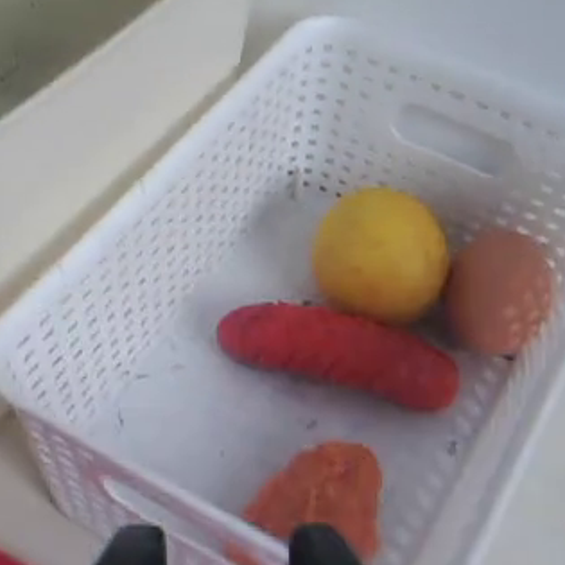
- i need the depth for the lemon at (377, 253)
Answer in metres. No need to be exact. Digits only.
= 0.34
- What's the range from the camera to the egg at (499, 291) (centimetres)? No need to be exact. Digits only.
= 34
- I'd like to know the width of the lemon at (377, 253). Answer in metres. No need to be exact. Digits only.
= 0.05
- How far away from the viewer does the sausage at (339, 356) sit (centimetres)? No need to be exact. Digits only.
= 33
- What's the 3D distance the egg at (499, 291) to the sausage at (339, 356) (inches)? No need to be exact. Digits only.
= 3
